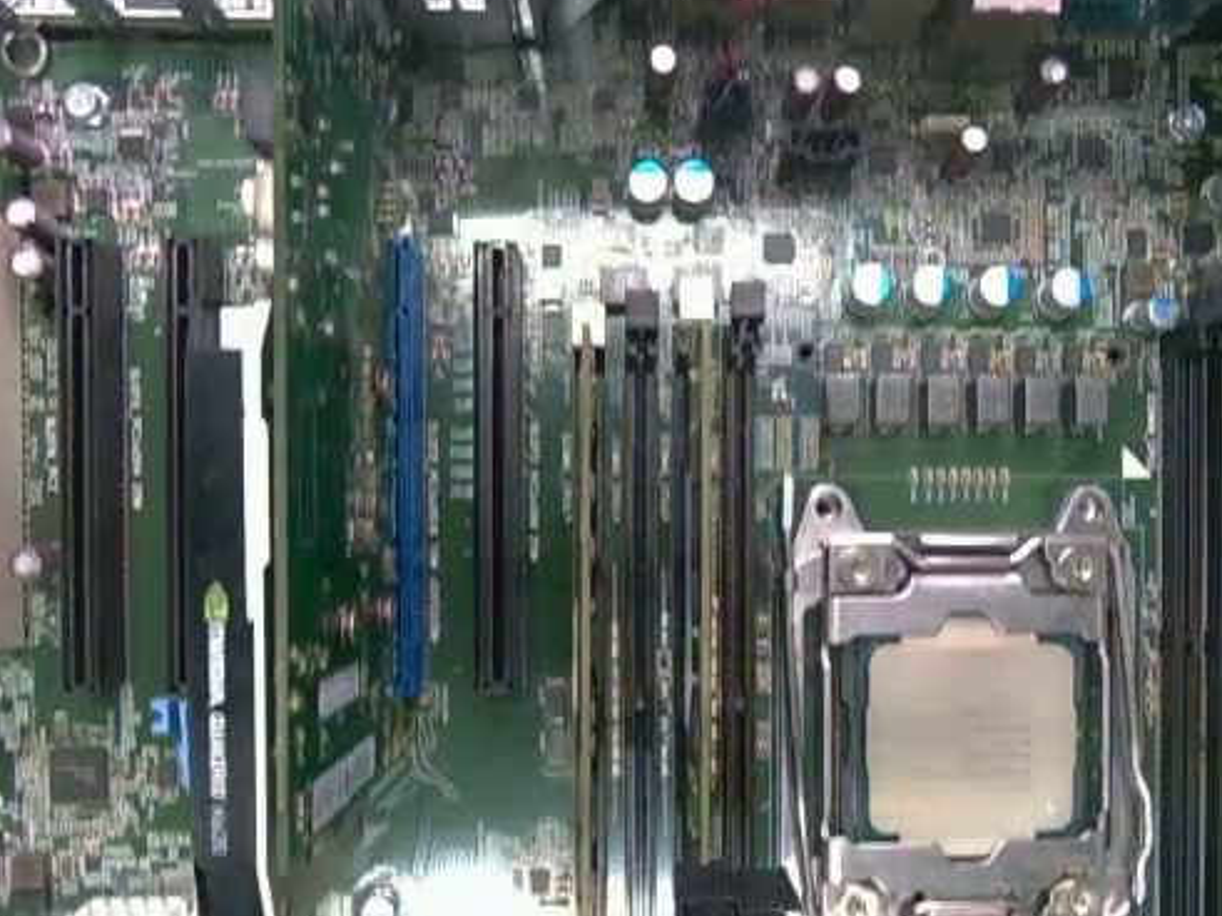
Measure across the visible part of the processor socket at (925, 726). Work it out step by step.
Physical span ≈ 7.5 cm
Opposite edges: (783, 725), (1137, 728)
Span in the image = √((1137 - 783)² + (728 - 725)²) = 354 px
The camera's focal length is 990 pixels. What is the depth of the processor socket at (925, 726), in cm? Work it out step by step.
Distance from the camera = focal length × physical span / span in the image = 990 × 7.5 / 354 = 21.0 cm
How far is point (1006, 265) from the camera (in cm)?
20.8
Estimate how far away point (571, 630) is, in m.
0.204
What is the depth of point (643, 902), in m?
0.203
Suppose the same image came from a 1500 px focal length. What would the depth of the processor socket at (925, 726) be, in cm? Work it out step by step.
Distance from the camera = focal length × physical span / span in the image = 1500 × 7.5 / 354 = 31.8 cm
